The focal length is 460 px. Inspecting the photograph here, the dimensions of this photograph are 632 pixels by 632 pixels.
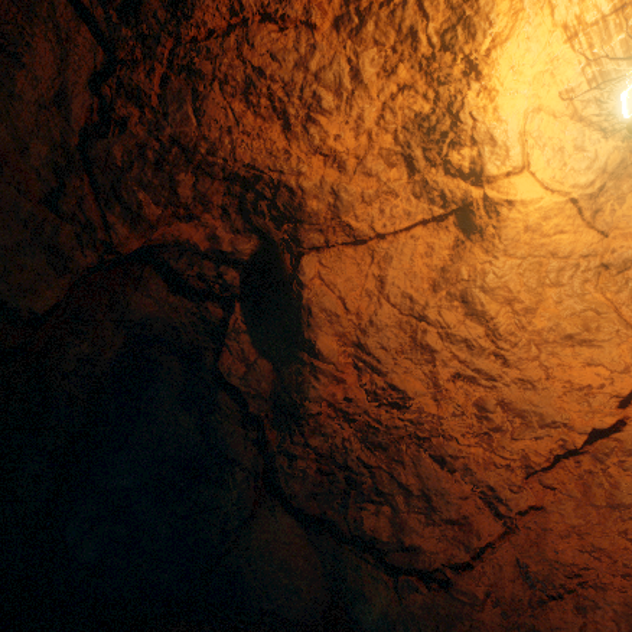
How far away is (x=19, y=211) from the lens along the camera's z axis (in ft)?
12.1

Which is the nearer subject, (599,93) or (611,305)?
(599,93)

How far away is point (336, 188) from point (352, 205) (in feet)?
0.92

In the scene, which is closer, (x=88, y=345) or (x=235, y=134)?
(x=235, y=134)

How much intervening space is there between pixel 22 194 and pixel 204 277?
1922mm

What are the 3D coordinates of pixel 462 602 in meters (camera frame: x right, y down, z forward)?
(1.25, 2.45, 3.81)

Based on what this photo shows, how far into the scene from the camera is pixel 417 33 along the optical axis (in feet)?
13.0

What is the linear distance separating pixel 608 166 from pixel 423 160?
6.10 feet

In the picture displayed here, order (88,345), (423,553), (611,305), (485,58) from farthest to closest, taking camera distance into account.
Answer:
(611,305) > (88,345) > (423,553) > (485,58)

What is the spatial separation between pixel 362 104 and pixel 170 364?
357 centimetres

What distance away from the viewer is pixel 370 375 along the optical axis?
5.25 metres

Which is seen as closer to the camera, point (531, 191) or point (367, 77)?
point (367, 77)

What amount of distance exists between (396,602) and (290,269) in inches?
135

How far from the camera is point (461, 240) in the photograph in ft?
17.0

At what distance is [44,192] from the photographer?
3779 millimetres

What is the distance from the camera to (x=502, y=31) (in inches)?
152

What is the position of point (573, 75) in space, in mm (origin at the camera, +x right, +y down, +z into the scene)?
(2298, -2132, 4510)

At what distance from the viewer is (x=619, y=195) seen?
5111 mm

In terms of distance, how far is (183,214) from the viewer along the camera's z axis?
14.7 feet

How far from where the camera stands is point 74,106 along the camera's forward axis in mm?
3760

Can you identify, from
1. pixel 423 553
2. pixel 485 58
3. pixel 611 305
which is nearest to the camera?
pixel 485 58

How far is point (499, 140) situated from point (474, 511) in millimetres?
3552

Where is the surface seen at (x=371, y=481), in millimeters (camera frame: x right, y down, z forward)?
(588, 1789, 4863)
